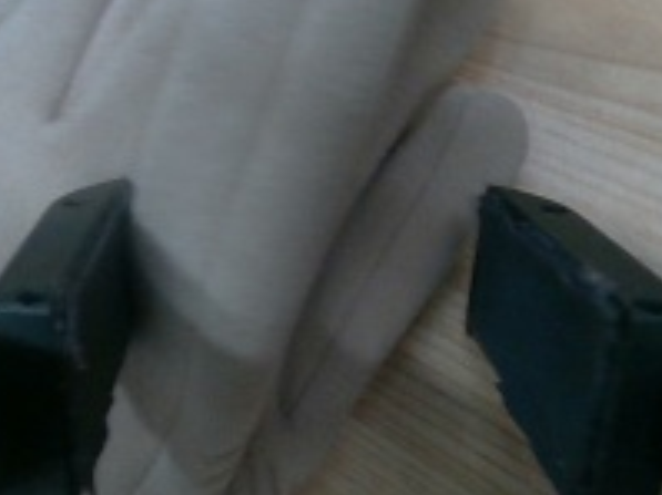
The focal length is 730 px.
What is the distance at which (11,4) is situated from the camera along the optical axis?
0.134 m

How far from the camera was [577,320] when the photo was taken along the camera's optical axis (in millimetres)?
75

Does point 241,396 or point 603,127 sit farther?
point 603,127

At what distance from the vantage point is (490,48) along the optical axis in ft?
0.419

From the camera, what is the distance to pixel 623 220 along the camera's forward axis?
116 mm

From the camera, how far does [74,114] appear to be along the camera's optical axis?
106 mm

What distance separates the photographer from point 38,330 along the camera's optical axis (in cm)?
6.5

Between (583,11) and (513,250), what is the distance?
62 mm

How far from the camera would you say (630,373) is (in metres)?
0.071

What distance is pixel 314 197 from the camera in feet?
0.297

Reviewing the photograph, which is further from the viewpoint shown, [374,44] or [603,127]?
[603,127]

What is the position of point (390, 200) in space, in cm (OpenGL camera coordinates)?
(0.8, 0.6, -10.0)

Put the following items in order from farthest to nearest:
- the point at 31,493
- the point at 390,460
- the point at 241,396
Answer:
the point at 390,460 → the point at 241,396 → the point at 31,493

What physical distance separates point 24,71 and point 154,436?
0.219 ft

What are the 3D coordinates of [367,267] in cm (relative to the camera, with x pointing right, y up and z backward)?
(0.4, -0.3, -9.9)

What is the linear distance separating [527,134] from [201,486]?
7.1 cm

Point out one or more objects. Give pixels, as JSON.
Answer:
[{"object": "glove", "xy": [261, 61]}]

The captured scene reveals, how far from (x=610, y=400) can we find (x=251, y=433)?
0.137ft
